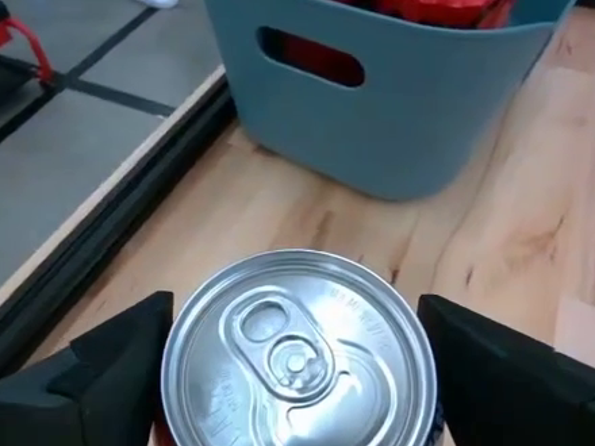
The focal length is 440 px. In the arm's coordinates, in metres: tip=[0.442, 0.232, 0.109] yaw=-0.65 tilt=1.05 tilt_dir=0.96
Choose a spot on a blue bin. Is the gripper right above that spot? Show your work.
Blue bin: at (384, 134)
Going straight down, the gripper lands at: (298, 315)
Gap right in the picture: about 0.050 m
Gap up in the picture: about 0.127 m
Picture right, in the arm's axes = (cos(yaw), sin(yaw)) = (cos(-0.65), sin(-0.65)) = (0.796, -0.605)
Picture up, in the arm's axes = (-sin(yaw), cos(yaw)) = (0.605, 0.796)
Move = gap right * picture right + gap up * picture up = 0.050 * (0.796, -0.605) + 0.127 * (0.605, 0.796) = (0.117, 0.071) m
New position = tip + move = (0.442, 0.232) + (0.117, 0.071) = (0.559, 0.303) m
Length of the move = sqrt(0.117^2 + 0.071^2) = 0.137 m
Lined up (within 0.02 m)? 0.137 >= 0.02, so no
